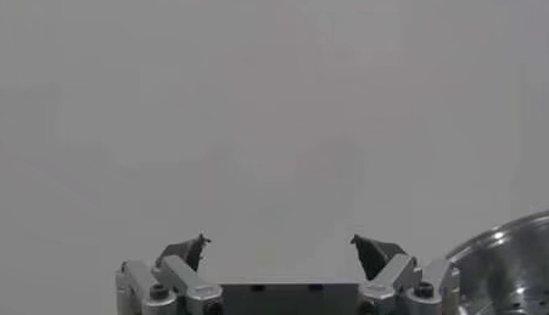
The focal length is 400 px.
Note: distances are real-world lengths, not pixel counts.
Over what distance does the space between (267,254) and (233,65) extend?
25.8 centimetres

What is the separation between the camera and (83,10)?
1.630 ft

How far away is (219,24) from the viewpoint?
0.52 m

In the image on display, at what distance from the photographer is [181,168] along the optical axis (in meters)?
0.53

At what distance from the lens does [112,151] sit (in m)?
0.51

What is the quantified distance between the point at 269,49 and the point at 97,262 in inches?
14.29

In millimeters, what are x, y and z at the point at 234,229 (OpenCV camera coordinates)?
(-54, 96, 538)

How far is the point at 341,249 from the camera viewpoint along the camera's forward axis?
1.819ft

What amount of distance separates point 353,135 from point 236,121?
16.0 centimetres

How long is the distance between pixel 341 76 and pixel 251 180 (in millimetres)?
185

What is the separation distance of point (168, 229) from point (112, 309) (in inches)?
5.24

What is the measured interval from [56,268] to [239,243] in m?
0.24

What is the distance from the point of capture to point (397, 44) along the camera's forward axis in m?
0.55

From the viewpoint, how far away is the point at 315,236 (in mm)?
551

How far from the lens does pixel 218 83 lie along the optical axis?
523 millimetres

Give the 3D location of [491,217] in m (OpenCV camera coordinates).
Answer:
(0.308, 0.085, 0.581)

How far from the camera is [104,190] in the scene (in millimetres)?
515

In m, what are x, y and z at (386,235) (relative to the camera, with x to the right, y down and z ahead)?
(0.154, 0.107, 0.560)
